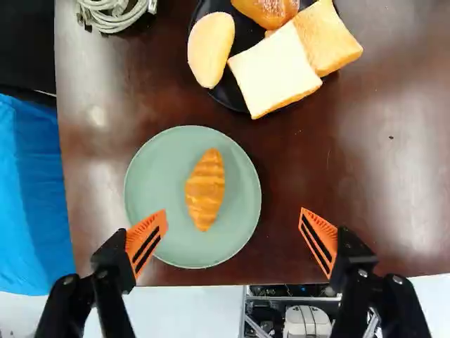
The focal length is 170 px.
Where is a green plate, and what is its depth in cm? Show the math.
Pixel: (158, 172)
Endpoints: (150, 139), (237, 251)
Span in pixels = √((237 - 150)² + (251 - 139)²) = 142 px
Actual span ≈ 25.8 cm
Depth = focal length · actual span / span in pixels = 170 · 25.8 / 142 = 30.9 cm
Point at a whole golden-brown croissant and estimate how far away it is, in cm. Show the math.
Pixel: (205, 184)
Endpoints: (204, 152), (204, 230)
Span in pixels = 230 - 152 = 78 px
Actual span ≈ 13.3 cm
Depth = focal length · actual span / span in pixels = 170 · 13.3 / 78 = 29.0 cm
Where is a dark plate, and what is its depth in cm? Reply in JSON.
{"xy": [226, 93], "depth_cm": 29.6}
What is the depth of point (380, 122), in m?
0.273
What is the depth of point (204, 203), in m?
0.269
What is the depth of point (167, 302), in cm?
114.9
